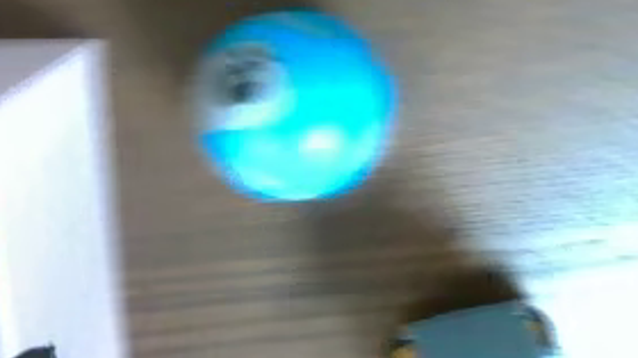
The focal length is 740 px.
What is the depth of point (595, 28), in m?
0.267
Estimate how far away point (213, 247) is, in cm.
27.8
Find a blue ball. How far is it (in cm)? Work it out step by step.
Pixel: (292, 78)
Edges: (197, 106), (393, 106)
Span in the image = 393 - 197 = 196 px
Actual span ≈ 5.8 cm
Distance = focal length * actual span / span in the image = 740 * 5.8 / 196 = 21.9 cm
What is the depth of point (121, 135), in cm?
26.4
